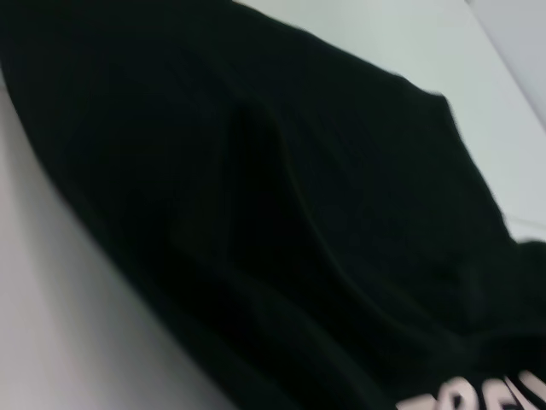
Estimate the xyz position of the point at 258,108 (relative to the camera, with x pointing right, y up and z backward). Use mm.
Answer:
(-6, 75, -389)

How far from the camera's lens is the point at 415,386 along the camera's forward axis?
1.099ft

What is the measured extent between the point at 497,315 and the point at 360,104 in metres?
0.231

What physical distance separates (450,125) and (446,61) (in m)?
0.184

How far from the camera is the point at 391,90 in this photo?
57.0 cm

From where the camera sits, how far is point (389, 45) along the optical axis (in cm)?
65.3

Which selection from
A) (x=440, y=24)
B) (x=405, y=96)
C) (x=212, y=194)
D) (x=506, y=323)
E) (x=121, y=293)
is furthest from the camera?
(x=440, y=24)

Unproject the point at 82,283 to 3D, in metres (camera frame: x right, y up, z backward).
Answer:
(-0.084, -0.034, -0.239)

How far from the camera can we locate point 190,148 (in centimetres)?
33.0

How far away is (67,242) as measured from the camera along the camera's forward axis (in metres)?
0.246

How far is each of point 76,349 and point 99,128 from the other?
129 mm

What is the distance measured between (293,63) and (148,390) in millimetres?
332

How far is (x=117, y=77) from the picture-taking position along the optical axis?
32.5 cm

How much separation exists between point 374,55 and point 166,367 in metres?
0.472

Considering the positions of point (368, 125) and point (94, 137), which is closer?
point (94, 137)

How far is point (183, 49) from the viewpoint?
0.381 metres

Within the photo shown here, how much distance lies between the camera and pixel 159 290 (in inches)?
10.32

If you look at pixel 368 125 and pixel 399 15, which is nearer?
pixel 368 125

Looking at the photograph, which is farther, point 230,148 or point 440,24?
point 440,24

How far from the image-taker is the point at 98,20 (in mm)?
342

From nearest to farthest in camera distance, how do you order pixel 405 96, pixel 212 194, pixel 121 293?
pixel 121 293 < pixel 212 194 < pixel 405 96

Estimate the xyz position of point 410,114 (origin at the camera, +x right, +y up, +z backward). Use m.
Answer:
(0.157, 0.103, -0.571)

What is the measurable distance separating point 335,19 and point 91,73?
14.11 inches
